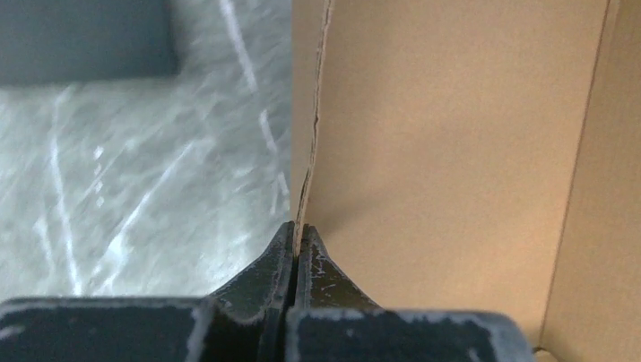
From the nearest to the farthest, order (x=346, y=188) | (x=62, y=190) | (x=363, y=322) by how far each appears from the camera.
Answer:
(x=363, y=322) → (x=346, y=188) → (x=62, y=190)

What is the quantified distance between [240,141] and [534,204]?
178 millimetres

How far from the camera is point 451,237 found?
0.204 m

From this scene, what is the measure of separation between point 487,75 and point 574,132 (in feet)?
0.217

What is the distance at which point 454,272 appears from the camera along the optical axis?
0.211 m

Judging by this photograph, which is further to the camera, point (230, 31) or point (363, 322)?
point (230, 31)

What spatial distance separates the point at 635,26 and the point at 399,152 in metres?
0.132

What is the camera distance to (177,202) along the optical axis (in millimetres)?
246

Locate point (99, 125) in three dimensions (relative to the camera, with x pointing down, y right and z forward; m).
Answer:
(-0.033, -0.130, 0.227)

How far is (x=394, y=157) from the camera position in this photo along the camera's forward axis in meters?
0.182

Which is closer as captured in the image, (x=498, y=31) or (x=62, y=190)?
(x=498, y=31)

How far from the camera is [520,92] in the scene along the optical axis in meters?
0.192

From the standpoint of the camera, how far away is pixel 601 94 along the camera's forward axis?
20.1cm

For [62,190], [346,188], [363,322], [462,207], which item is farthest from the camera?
[62,190]

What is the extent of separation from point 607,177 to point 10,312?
25.0 cm

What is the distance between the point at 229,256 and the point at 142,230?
5.8 centimetres

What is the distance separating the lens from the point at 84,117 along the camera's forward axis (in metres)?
0.224

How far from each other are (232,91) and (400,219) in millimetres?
131

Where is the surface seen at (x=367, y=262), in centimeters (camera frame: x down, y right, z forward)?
(4.0, 2.3, 19.3)

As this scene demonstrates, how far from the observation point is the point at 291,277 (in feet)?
0.306

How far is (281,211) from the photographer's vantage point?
0.266 meters

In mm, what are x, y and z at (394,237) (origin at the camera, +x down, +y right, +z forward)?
(28, 37, 193)
